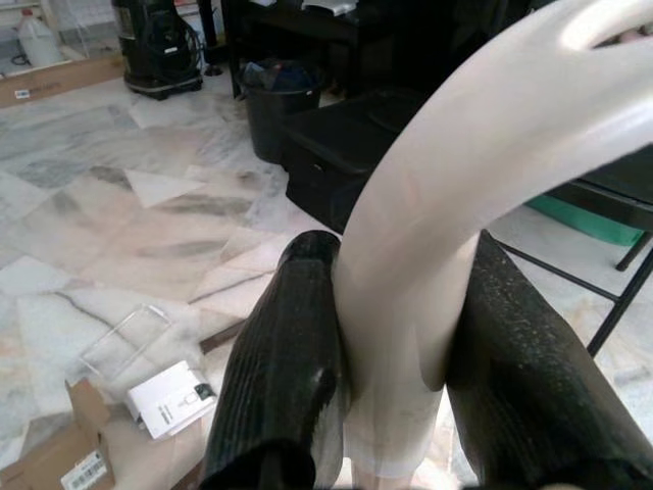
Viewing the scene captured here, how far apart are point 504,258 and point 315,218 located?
1.14m

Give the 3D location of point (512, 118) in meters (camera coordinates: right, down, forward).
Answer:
(0.037, -0.023, 0.080)

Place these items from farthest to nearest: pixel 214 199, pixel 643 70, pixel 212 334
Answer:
pixel 214 199 > pixel 212 334 > pixel 643 70

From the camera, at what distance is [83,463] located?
27.60 inches

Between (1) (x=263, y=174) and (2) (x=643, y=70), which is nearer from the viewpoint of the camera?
(2) (x=643, y=70)

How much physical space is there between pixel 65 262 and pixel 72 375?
1.128ft

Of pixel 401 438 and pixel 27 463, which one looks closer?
pixel 401 438

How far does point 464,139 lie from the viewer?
8.6 centimetres

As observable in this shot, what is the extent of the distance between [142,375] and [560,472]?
898 mm

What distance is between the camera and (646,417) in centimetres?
78.1

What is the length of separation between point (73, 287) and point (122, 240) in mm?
180

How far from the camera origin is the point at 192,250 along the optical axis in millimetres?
1102

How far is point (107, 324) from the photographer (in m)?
0.93

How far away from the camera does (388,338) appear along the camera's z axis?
64mm

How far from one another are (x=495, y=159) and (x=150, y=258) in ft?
3.65

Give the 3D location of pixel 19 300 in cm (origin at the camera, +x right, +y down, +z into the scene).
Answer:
(-72.0, 14.7, 96.4)

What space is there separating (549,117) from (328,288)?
0.172 feet

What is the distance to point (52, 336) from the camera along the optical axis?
901mm

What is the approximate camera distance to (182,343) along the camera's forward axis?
895mm

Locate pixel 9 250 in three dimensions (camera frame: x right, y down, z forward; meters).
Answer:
(-0.835, 0.033, 1.083)

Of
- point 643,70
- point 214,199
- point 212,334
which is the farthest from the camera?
point 214,199

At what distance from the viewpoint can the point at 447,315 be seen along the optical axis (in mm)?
65

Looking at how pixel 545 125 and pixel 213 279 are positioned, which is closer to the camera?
pixel 545 125
